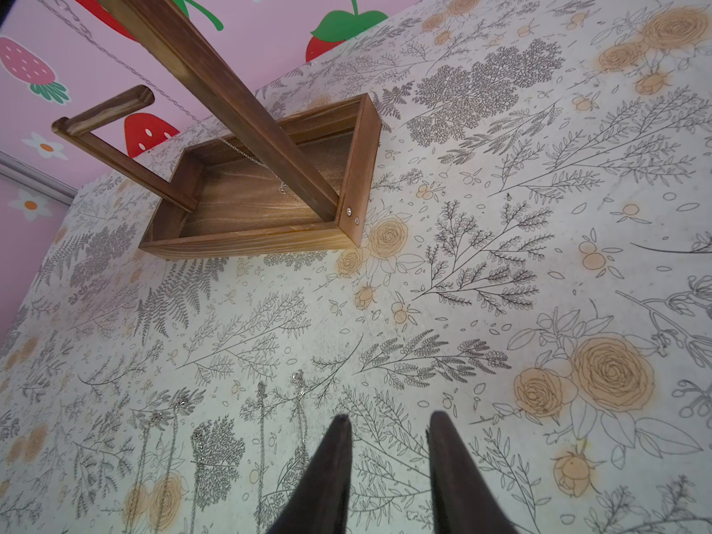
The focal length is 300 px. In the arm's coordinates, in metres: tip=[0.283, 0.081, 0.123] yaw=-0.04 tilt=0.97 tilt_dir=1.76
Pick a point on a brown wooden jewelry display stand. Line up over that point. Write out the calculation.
Brown wooden jewelry display stand: at (225, 212)
Where the gripper would land: (443, 429)
Offset right in the picture ≈ -0.237 m
Offset up in the picture ≈ 0.206 m
Picture right, in the arm's axes = (cos(yaw), sin(yaw)) = (cos(-0.04), sin(-0.04)) = (0.999, -0.040)
Picture up, in the arm's axes = (-sin(yaw), cos(yaw)) = (0.040, 0.999)
Move = offset right × picture right + offset up × picture up = -0.237 × (0.999, -0.040) + 0.206 × (0.040, 0.999) = (-0.229, 0.215) m
Target = tip + move = (0.283, 0.081) + (-0.229, 0.215) = (0.054, 0.296) m
Distance to move = √((-0.229)² + 0.215²) = 0.314 m
Lined up before moving (within 0.02 m)? 0.314 ≥ 0.02, so no
